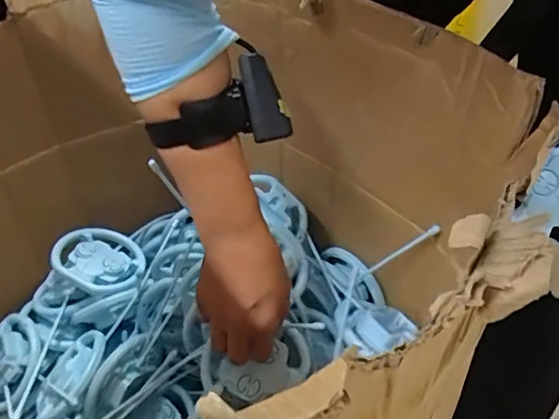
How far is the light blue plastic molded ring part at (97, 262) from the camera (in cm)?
64.4
